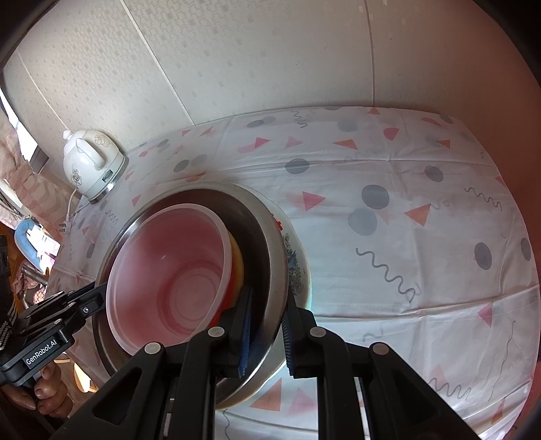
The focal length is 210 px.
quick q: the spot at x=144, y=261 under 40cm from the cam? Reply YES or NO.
YES
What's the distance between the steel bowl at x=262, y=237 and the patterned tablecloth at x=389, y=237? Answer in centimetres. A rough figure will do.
Around 13cm, point to point.
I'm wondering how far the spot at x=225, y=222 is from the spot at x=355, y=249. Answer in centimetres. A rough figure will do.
12cm or so.
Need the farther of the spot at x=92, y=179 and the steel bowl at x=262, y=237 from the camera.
I think the spot at x=92, y=179.
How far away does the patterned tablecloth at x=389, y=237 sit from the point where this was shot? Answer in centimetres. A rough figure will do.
Close to 17cm.
